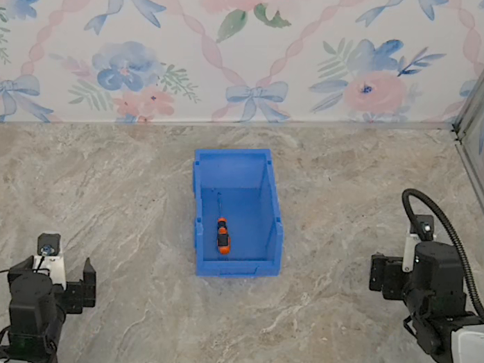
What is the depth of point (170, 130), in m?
1.22
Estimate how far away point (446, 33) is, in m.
1.06
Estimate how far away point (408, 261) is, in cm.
83.0
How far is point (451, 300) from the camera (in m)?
0.71
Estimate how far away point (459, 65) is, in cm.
112.2
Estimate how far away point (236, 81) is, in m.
1.17
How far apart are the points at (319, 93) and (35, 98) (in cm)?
65.6
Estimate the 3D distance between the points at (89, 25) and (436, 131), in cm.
83.3
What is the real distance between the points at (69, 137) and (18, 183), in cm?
16.1
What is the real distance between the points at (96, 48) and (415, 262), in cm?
74.6
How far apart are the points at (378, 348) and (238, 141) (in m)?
0.53
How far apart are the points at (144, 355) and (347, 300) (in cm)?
38.2
